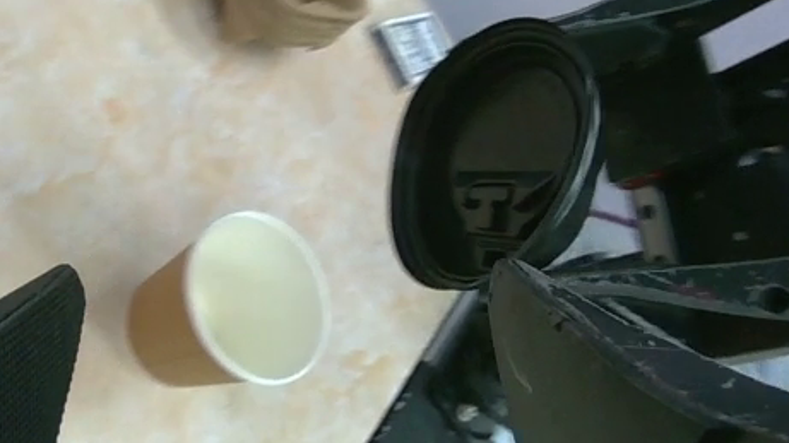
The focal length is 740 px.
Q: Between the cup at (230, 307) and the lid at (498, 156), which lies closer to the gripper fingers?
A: the lid
